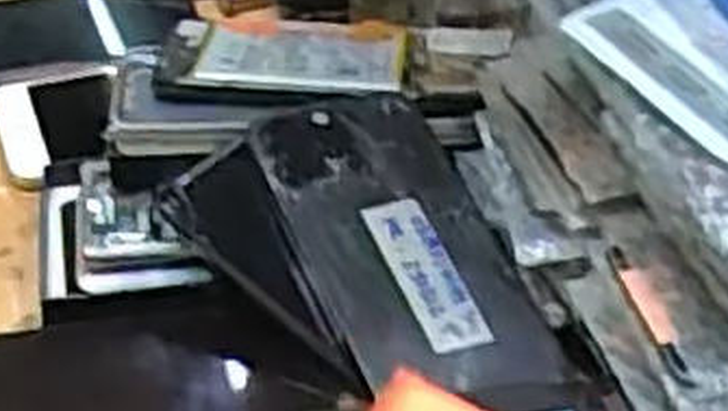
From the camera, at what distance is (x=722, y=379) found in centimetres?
41.1

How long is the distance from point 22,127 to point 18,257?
0.303ft

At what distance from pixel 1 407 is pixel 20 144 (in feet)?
0.486

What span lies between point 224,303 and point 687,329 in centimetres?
18.3

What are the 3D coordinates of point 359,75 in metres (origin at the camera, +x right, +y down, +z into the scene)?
(-0.002, -0.058, 0.604)

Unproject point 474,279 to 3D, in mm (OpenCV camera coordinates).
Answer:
(42, 28, 517)

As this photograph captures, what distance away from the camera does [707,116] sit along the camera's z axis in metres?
0.409

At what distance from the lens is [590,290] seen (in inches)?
18.92

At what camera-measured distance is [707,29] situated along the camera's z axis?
1.420 ft

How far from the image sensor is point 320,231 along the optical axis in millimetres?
527

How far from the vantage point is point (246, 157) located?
0.532m

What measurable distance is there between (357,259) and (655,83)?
15.2 cm

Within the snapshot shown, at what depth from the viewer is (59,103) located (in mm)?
651

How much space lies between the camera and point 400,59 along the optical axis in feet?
2.036

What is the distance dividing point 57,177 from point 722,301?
0.985ft

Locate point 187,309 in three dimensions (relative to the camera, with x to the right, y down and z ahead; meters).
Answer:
(-0.067, 0.039, 0.527)

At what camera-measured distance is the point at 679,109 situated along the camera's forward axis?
41.0 centimetres
